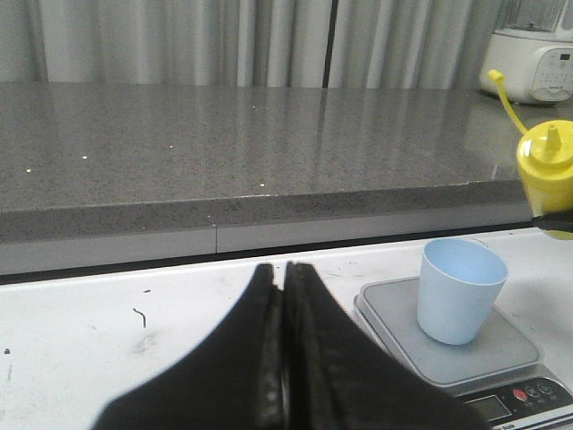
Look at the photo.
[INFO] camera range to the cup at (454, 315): 15.9 inches
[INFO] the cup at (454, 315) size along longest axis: 4.0 inches
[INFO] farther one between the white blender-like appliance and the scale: The white blender-like appliance
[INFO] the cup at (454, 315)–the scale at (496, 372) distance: 2.5 inches
